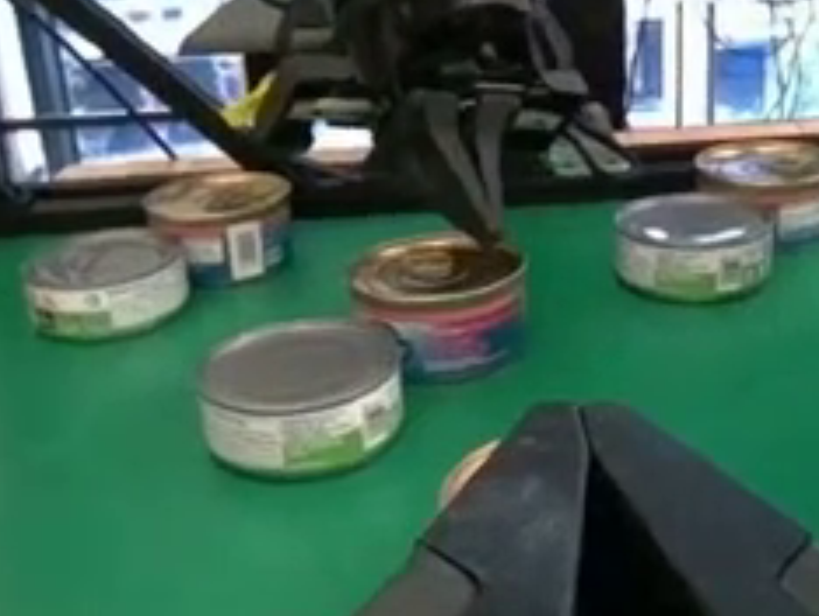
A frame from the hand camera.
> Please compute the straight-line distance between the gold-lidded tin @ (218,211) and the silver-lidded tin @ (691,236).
27.0 centimeters
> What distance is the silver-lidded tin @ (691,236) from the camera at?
59.5 centimeters
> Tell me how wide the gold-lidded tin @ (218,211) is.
7.8 centimeters
